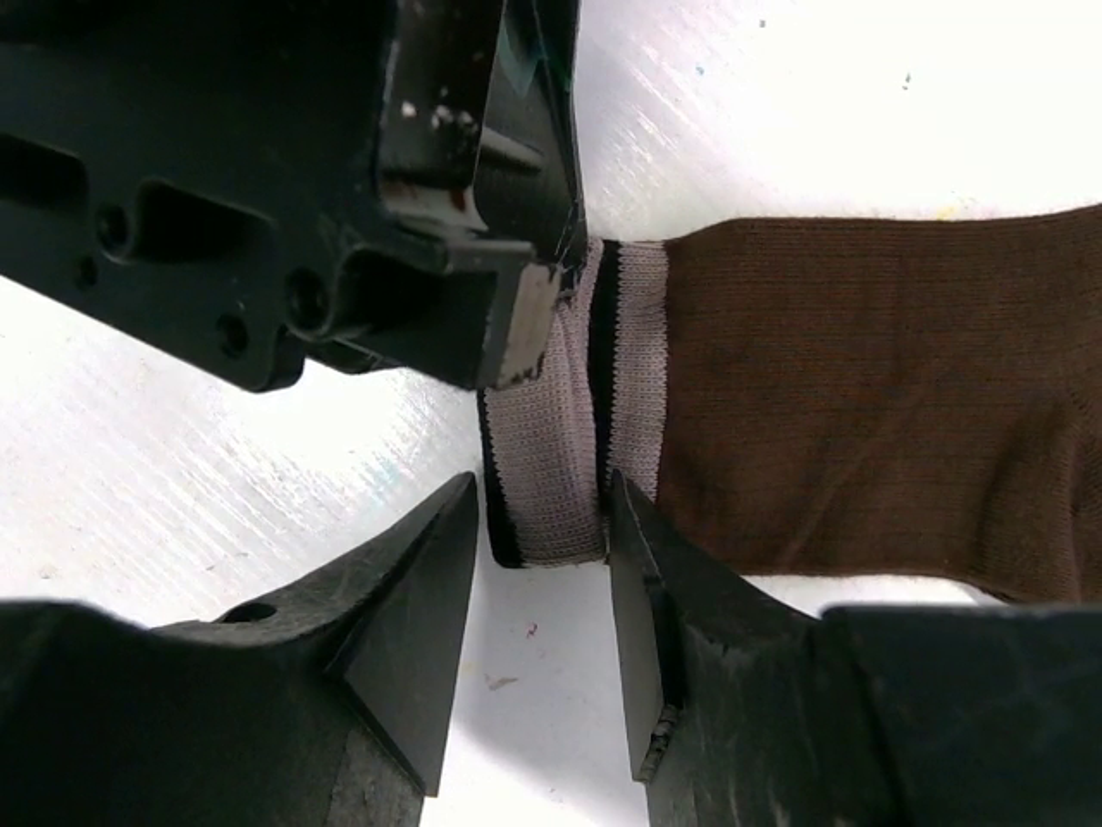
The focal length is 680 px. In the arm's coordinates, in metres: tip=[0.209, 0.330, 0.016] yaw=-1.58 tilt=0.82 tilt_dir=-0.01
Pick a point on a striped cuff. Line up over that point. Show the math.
Striped cuff: pixel (588, 421)
Spot straight below the gripper: (540, 494)
Offset right in the picture ≈ 0.010 m
Offset up in the picture ≈ 0.016 m
Picture right, in the arm's axes = (cos(yaw), sin(yaw)) = (cos(-1.58), sin(-1.58)) = (-0.009, -1.000)
Picture up, in the arm's axes = (-sin(yaw), cos(yaw)) = (1.000, -0.009)
Move = offset right * picture right + offset up * picture up = 0.010 * (-0.009, -1.000) + 0.016 * (1.000, -0.009) = (0.016, -0.010) m
New position = tip + move = (0.209, 0.330) + (0.016, -0.010) = (0.225, 0.320) m
Distance to move = sqrt(0.016^2 + (-0.010)^2) = 0.019 m
Already lined up (within 0.02 m)? 0.019 < 0.02, so yes
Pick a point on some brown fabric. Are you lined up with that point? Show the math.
Brown fabric: pixel (885, 383)
Spot straight below the gripper: (540, 494)
Offset right in the picture ≈ 0.077 m
Offset up in the picture ≈ 0.024 m
Picture right, in the arm's axes = (cos(yaw), sin(yaw)) = (cos(-1.58), sin(-1.58)) = (-0.009, -1.000)
Picture up, in the arm's axes = (-sin(yaw), cos(yaw)) = (1.000, -0.009)
Move = offset right * picture right + offset up * picture up = 0.077 * (-0.009, -1.000) + 0.024 * (1.000, -0.009) = (0.023, -0.077) m
New position = tip + move = (0.209, 0.330) + (0.023, -0.077) = (0.232, 0.253) m
Distance to move = sqrt(0.023^2 + (-0.077)^2) = 0.080 m
Lined up (within 0.02 m)? 0.080 >= 0.02, so no
